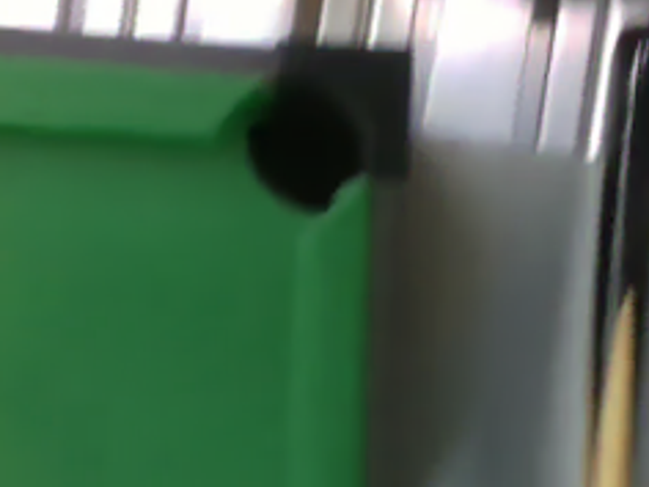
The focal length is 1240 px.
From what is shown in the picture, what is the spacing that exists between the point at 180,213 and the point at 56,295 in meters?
0.044

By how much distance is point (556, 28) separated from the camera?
17.00 inches

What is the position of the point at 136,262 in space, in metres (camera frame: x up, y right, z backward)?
(-0.006, -0.055, -0.362)

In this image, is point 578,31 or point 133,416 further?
point 578,31

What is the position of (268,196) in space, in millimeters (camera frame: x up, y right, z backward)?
(14, -17, -365)

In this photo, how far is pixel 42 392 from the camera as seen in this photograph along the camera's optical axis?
0.358 metres

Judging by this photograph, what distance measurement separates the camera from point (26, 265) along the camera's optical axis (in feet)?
1.186

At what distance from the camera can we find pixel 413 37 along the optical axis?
0.430 meters

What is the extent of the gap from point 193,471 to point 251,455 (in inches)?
0.69

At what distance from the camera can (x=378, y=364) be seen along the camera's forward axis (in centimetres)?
34.8

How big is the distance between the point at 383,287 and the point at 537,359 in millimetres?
91

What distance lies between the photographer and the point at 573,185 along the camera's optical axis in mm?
424

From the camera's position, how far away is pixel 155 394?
35.9 cm

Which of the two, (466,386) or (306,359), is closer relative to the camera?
(306,359)

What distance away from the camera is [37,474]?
0.356 m

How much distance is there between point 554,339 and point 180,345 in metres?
0.133

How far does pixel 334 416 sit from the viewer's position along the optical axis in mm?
344

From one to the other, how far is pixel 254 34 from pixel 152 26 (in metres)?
0.035

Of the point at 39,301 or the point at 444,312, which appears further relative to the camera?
the point at 444,312

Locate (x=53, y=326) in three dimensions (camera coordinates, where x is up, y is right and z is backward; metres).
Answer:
(-0.024, -0.079, -0.360)

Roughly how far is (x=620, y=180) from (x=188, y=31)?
15.4 cm
